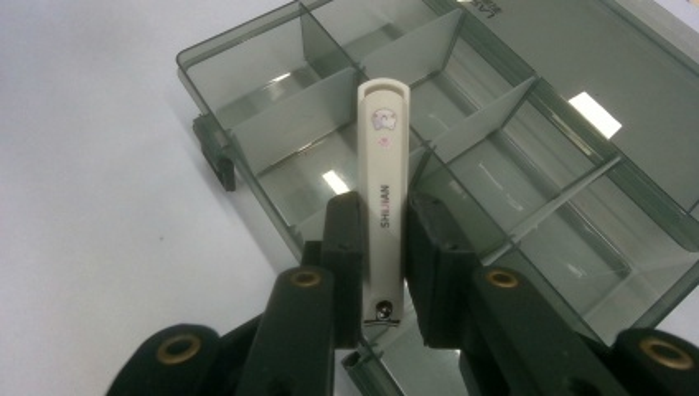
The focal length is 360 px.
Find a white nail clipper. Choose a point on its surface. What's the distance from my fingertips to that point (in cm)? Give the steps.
Where the fingertips would meet: at (377, 218), depth ≈ 11.2 cm
White nail clipper: at (383, 177), depth ≈ 8.7 cm
Ahead = object depth − fingertip depth = 8.7 − 11.2 = -2.5 cm
Right of the fingertips ≈ 0.0 cm
Down from the fingertips ≈ -1.2 cm
Total distance = √(ahead² + right² + down²) = √((-2.5)² + 0.0² + (-1.2)²) = 2.8 cm
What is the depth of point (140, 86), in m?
0.196
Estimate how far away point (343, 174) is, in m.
0.181
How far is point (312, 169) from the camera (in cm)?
18.0
